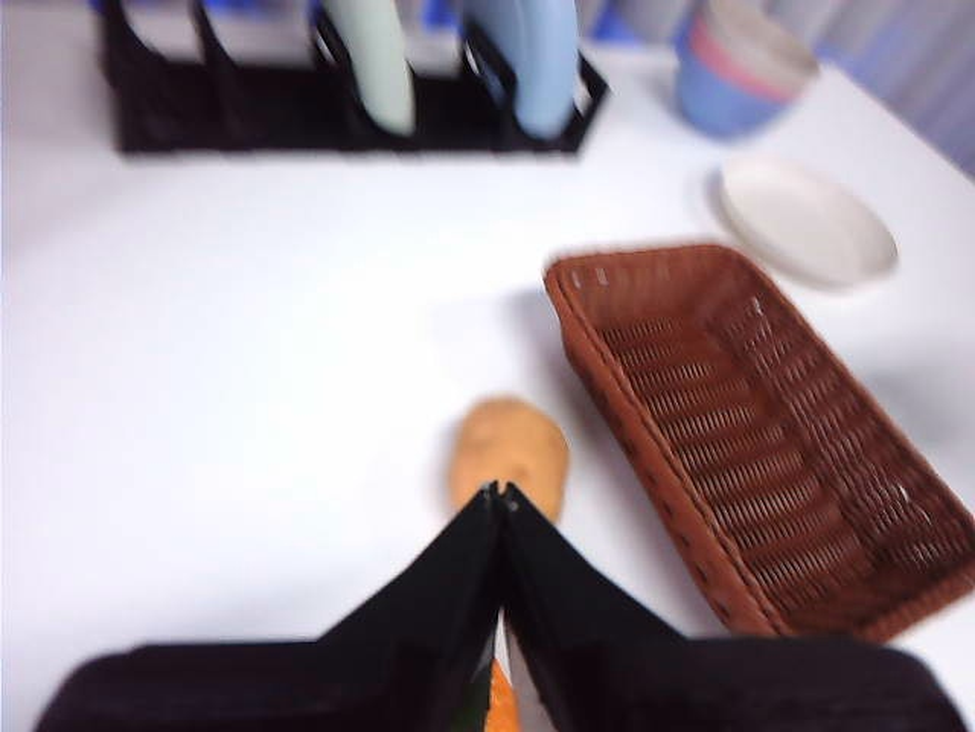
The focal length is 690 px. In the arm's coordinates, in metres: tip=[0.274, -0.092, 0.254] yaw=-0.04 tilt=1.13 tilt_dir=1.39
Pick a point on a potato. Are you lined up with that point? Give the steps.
Potato: pixel (511, 449)
Where the gripper would land if lowered straight down: below the picture
Error right in the picture ≈ 0.055 m
Error up in the picture ≈ 0.139 m
Picture right, in the arm's axes = (cos(yaw), sin(yaw)) = (cos(-0.04), sin(-0.04)) = (0.999, -0.040)
Picture up, in the arm's axes = (-sin(yaw), cos(yaw)) = (0.040, 0.999)
Move = error right * picture right + error up * picture up = 0.055 * (0.999, -0.040) + 0.139 * (0.040, 0.999) = (0.061, 0.137) m
Target = tip + move = (0.274, -0.092) + (0.061, 0.137) = (0.335, 0.045) m
Distance to move = sqrt(0.061^2 + 0.137^2) = 0.150 m
Lined up (within 0.02 m)? 0.150 >= 0.02, so no
